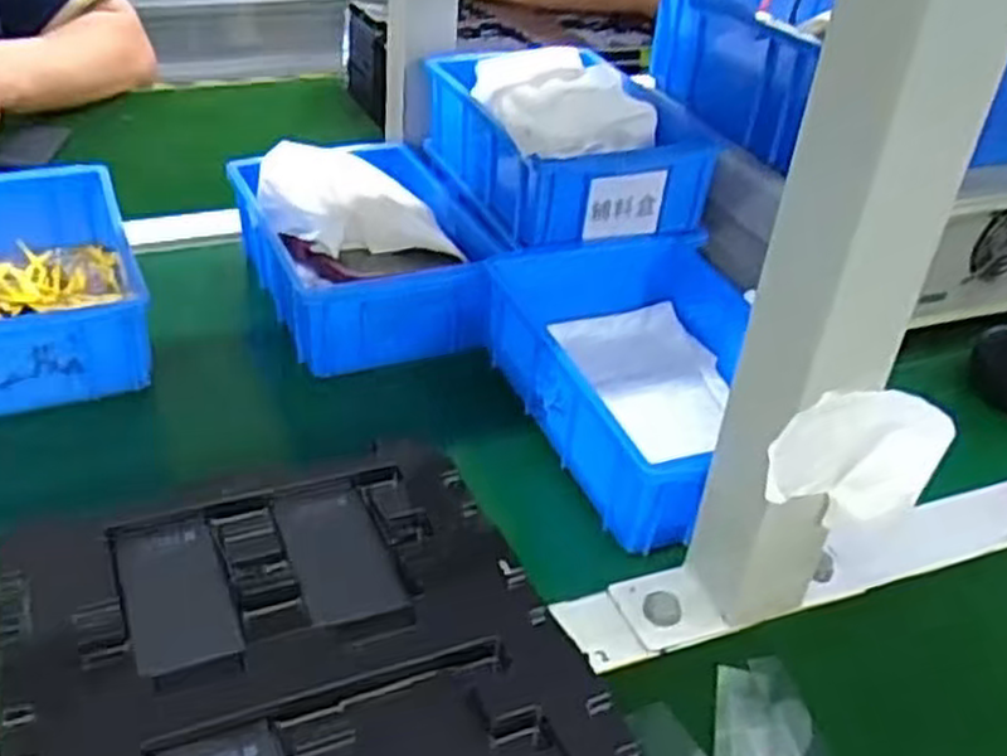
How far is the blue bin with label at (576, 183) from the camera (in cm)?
67.9
